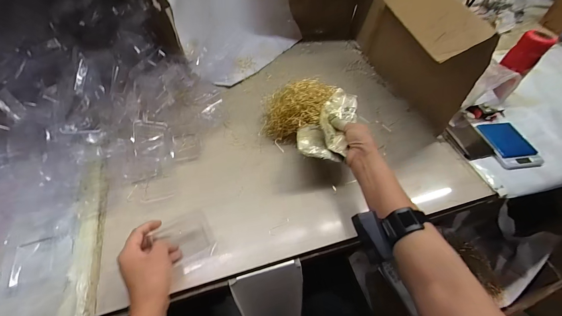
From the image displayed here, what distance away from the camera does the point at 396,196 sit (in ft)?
1.363

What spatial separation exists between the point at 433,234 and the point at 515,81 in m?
0.620

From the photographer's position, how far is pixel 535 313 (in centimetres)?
122.9

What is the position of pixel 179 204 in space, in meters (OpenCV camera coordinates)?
(-0.184, 0.085, 0.481)

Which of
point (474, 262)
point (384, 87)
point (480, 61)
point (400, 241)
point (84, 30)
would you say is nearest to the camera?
point (400, 241)

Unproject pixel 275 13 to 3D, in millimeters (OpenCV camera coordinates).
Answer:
(-17, -466, 857)

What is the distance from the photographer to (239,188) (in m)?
0.513

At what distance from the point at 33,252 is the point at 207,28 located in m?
0.626

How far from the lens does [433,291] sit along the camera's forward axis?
0.315m

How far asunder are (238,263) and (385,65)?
0.667m

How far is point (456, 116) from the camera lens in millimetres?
777

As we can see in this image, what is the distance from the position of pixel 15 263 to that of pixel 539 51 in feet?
3.858

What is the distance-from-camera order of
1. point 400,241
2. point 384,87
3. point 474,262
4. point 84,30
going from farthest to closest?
point 474,262 > point 384,87 > point 84,30 > point 400,241

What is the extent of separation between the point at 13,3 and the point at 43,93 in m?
0.197

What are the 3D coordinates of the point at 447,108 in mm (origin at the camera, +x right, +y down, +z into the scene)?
(370, -110, 590)

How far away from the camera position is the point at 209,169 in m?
0.532

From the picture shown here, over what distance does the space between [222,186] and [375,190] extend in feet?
0.910

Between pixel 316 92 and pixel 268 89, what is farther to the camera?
pixel 268 89

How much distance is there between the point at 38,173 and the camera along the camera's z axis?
47.5 cm

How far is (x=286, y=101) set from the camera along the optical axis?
56.2 cm

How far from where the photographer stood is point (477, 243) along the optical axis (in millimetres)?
1008

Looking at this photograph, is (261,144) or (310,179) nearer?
(310,179)
